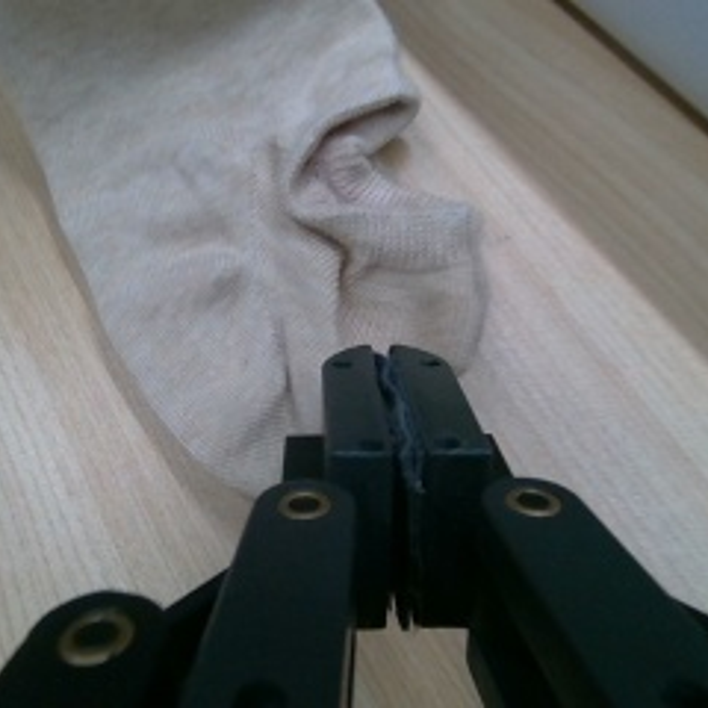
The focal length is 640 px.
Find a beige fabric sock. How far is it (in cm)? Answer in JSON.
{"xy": [210, 110], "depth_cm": 15.6}
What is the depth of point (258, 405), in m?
0.112
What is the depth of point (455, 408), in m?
0.075
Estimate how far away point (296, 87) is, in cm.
15.1
